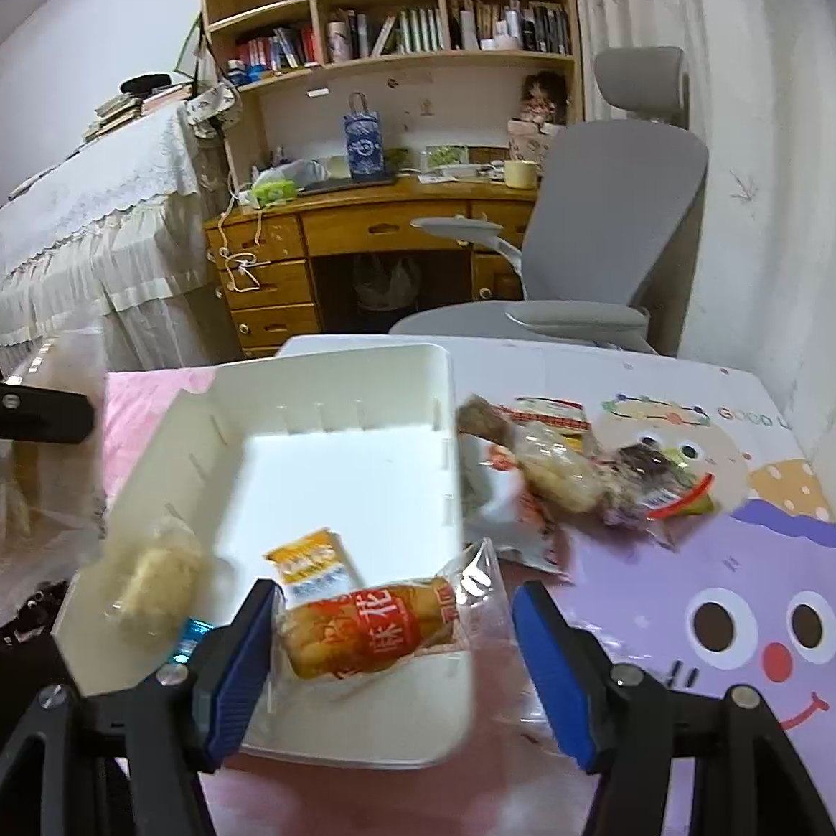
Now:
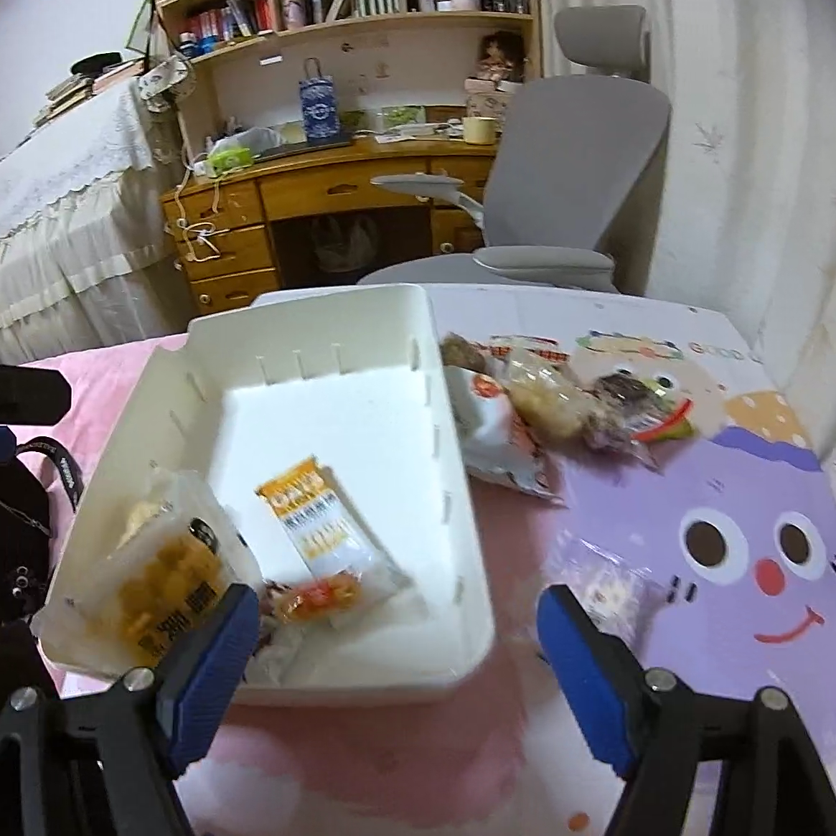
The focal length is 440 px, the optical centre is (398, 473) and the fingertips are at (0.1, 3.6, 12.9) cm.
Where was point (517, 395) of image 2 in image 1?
[531, 470]
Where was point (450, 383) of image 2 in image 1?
[462, 454]
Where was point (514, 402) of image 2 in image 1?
[528, 477]
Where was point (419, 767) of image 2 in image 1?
[396, 828]
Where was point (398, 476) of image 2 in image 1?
[408, 543]
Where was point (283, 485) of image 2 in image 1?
[293, 553]
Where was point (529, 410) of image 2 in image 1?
[542, 486]
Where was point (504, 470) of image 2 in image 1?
[511, 547]
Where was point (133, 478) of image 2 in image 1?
[146, 520]
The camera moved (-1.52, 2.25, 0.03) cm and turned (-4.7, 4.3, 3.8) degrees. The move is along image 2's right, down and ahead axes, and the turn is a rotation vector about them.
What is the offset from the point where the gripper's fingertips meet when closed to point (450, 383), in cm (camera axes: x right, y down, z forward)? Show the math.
In image 1: (462, 454)
Lens distortion: small
Without the rotation = (462, 454) rotated by (4.7, -4.3, -3.8) degrees = (426, 415)
Shift in y = 415 - 383 = 32 px
Pixels from centre = 415 - 473 = -58 px
Depth = (focal length * move down - pixels from centre * move ahead) / shift = (440 * 2.25 - (-58) * 0.03) / 32 = (990 - (-1.74)) / 32 = 991.74 / 32 = 31.0 cm
Right of the camera = (x - centre x) * depth / focal length = (450 - 398) * 31.0 / 440 = 3.7 cm
Down from the camera = (y - centre y) * depth / focal length = (383 - 473) * 31.0 / 440 = -6.3 cm
Offset = (right, down, depth) - fingertips = (3.7, -6.3, 31.0) - (0.1, 3.6, 12.9) = (3.6, -9.9, 18.1) cm
If I closed now, would that point be between the fingertips? no
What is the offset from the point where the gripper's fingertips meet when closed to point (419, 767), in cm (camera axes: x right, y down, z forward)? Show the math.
In image 1: (396, 828)
Lens distortion: large, but it mostly cancels out here
Without the rotation = (396, 828) rotated by (4.7, -4.3, -3.8) degrees = (385, 773)
Shift in x = 385 - 419 = -34 px
Pixels from centre = 385 - 398 = -13 px
Depth = (focal length * move right - pixels from centre * move ahead) / shift = (440 * (-1.52) - (-13) * 0.03) / (-34) = (-668.8 - (-0.39)) / (-34) = -668.41 / (-34) = 19.7 cm
Right of the camera ~ 1.1 cm
Down from the camera ~ 15.7 cm
Offset = (right, down, depth) - fingertips = (1.1, 15.7, 19.7) - (0.1, 3.6, 12.9) = (1.0, 12.1, 6.8) cm
If I closed now, would that point be between the fingertips? no
